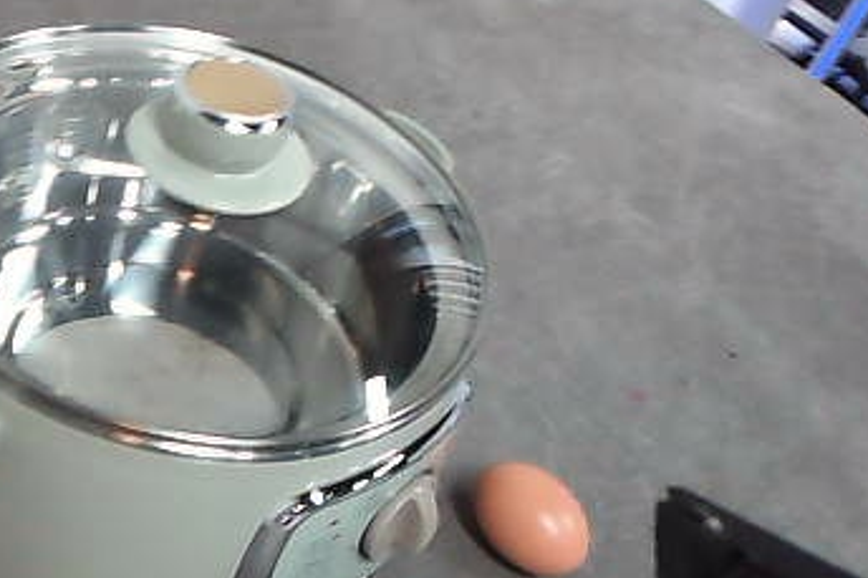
The brown egg stays put; if you carried the pot at (162,326) there, would you move it right or left across the image?
right
In the picture, is the lid further left or further right than the brown egg?
left
Is it true that advancing the gripper 40 inches would make its fingertips overshoot the lid?
yes
vertically in the picture, does the pot at (162,326) go down or up to reach the lid?
up
